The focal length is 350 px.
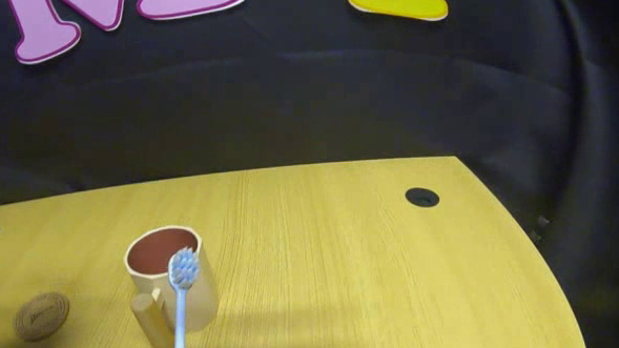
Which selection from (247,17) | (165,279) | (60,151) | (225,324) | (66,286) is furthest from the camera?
(60,151)

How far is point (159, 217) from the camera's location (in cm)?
48.0

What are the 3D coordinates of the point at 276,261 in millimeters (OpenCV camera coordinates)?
(-35, 114, 381)

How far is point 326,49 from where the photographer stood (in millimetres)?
489

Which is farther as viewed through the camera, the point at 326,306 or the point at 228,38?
the point at 228,38

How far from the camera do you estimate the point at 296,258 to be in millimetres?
385

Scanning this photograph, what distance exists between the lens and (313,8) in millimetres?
447

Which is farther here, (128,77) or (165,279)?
(128,77)

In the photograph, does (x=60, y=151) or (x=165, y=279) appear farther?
(x=60, y=151)

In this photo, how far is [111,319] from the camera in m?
0.289

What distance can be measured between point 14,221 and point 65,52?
1.417ft

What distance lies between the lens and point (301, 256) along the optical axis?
15.31 inches

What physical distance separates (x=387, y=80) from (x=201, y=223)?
0.393m

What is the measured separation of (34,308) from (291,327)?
332 mm

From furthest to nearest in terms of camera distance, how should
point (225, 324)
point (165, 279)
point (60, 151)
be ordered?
point (60, 151) → point (225, 324) → point (165, 279)

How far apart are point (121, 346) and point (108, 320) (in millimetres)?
49

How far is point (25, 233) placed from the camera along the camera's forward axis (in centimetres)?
45.1

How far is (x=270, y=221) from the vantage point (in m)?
0.456

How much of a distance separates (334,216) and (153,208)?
0.289 m

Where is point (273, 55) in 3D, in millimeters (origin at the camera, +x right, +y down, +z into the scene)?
(-38, -201, 482)

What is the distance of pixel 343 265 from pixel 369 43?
1.201 feet

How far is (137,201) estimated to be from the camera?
0.529 metres

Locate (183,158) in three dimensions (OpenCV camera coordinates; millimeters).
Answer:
(-220, -35, 571)
